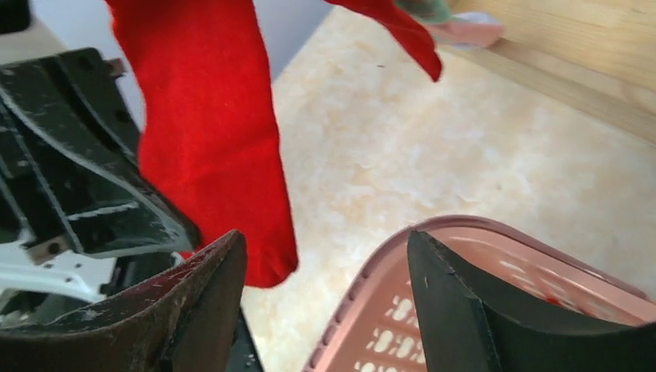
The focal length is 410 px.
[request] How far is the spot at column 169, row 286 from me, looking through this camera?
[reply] 0.092 m.
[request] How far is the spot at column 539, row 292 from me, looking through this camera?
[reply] 0.233 m.
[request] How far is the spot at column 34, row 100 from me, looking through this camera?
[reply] 0.191 m.
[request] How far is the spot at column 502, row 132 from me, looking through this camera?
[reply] 0.407 m.
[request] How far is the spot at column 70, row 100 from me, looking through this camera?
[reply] 0.204 m.
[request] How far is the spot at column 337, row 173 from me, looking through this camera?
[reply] 0.543 m.
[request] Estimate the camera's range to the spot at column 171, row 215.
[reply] 0.179 m.
